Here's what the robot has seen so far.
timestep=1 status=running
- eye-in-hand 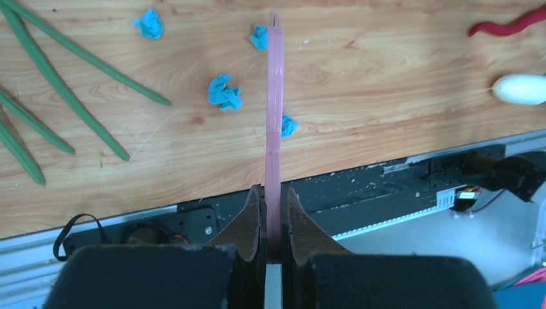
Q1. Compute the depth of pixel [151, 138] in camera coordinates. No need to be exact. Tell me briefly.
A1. The range from the camera to pixel [151, 138] is 38 cm.

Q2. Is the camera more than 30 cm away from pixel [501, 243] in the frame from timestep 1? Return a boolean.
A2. True

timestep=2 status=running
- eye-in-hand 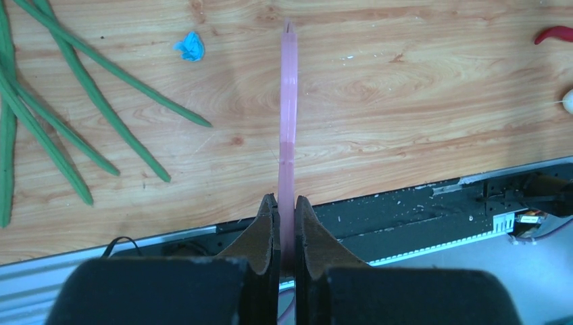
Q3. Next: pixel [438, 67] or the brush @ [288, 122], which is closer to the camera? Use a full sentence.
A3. Checking pixel [438, 67] against the brush @ [288, 122], the one with less depth is the brush @ [288, 122].

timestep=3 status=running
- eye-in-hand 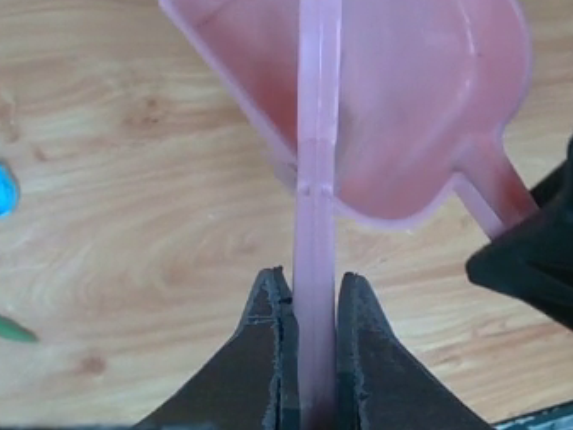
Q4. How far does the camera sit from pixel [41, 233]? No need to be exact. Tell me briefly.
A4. From the lens, pixel [41, 233] is about 48 cm away.

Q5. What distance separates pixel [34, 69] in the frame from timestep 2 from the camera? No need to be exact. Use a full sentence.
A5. Pixel [34, 69] in the frame from timestep 2 lies at roughly 34 cm from the camera.

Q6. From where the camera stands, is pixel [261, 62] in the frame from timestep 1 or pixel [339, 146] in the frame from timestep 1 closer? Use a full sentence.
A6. Looking at pixel [261, 62] in the frame from timestep 1 and pixel [339, 146] in the frame from timestep 1, the camera sits closer to pixel [261, 62] in the frame from timestep 1.

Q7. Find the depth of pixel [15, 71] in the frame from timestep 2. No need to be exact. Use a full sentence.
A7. Looking through the camera, pixel [15, 71] in the frame from timestep 2 is about 33 cm away.

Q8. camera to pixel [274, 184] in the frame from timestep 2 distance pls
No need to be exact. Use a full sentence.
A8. The z-distance from the camera to pixel [274, 184] in the frame from timestep 2 is 43 cm.

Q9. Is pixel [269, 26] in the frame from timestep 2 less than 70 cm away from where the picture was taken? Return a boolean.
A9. True

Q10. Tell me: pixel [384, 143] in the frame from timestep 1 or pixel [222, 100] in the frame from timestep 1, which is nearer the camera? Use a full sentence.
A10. Of pixel [222, 100] in the frame from timestep 1 and pixel [384, 143] in the frame from timestep 1, the one nearer the lens is pixel [222, 100] in the frame from timestep 1.

